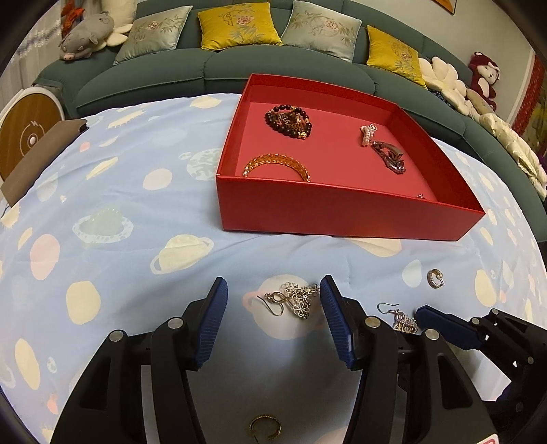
Query: Give the depth of point <181, 229> relative to the camera. Use centimetres. A rough figure will do.
Result: About 14 centimetres.
Query: Is it more than 45 centimetres from the camera to point <381, 72>? Answer yes or no.
Result: yes
Query: So how far away from us is point <285, 326> in this picture, in centimetres? A rough figure will do.
Result: Maybe 11 centimetres.
